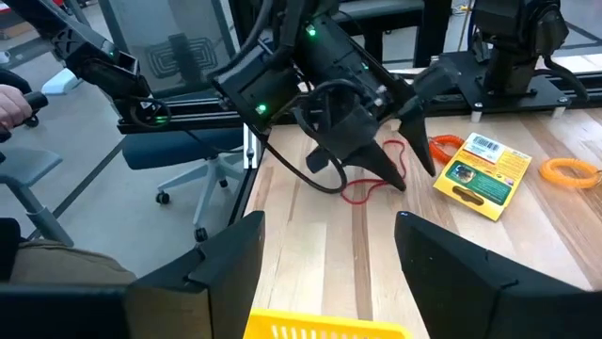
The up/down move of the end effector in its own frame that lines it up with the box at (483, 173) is 7 centimeters down.
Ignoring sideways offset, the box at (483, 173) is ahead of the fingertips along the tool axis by 22 centimeters.
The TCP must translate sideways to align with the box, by 19 centimeters to the right.
